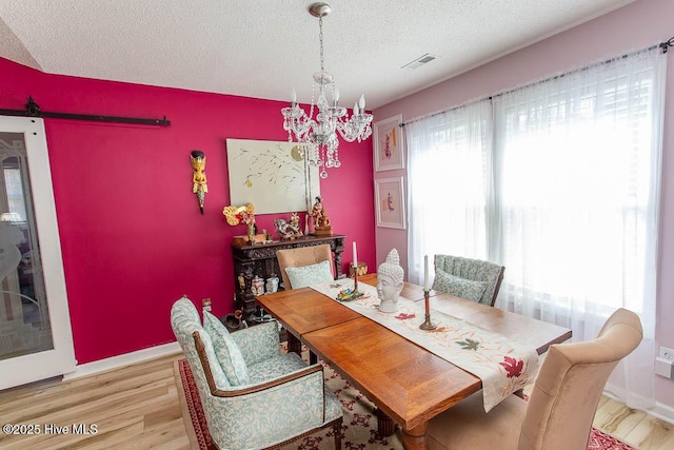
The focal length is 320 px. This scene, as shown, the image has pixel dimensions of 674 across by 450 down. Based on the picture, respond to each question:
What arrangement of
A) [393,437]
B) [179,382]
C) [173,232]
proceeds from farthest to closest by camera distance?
[173,232] > [179,382] > [393,437]

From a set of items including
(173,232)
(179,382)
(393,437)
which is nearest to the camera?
(393,437)

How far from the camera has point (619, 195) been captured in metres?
2.05

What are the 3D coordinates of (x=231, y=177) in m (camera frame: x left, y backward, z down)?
(1.09, -3.31, -0.49)

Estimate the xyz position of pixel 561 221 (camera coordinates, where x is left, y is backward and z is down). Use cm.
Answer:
(-164, -233, -2)

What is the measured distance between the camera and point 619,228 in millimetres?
2053

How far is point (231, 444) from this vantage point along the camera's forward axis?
1357mm

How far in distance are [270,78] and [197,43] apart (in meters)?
0.79

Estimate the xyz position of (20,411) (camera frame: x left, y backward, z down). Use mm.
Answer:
(2289, -2316, 1348)

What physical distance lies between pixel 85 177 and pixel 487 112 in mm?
3487

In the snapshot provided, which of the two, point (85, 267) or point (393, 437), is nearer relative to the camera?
point (393, 437)

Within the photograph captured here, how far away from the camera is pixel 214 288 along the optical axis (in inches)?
131

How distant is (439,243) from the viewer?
3332mm

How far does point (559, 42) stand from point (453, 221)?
1.61 metres

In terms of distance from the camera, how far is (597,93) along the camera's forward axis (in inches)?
82.8

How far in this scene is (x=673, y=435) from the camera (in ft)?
6.04

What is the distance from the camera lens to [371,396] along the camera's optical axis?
1159 mm

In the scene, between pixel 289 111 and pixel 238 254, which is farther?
pixel 238 254

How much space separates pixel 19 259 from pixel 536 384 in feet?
11.5

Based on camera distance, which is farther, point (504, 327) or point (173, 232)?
point (173, 232)

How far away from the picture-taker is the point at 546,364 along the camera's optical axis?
100 cm

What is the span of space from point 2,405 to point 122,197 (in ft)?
5.77

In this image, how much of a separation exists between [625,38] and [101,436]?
415 cm
